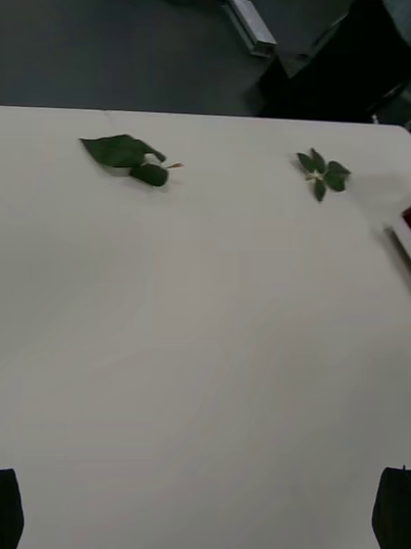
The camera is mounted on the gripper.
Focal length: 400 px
In this image, the depth of point (0, 17) is roughly 59 inches.
Looking at point (27, 129) and point (26, 268), what sits nearer the lens is point (26, 268).
The distance from the camera to point (9, 9) is 60 inches.
The distance between the lens and point (242, 20) is 96 inches.
In this photo, of point (186, 149) and point (9, 358), the one closer to the camera is point (9, 358).
A straight line from point (186, 149) to point (242, 20) would be 93 inches long.
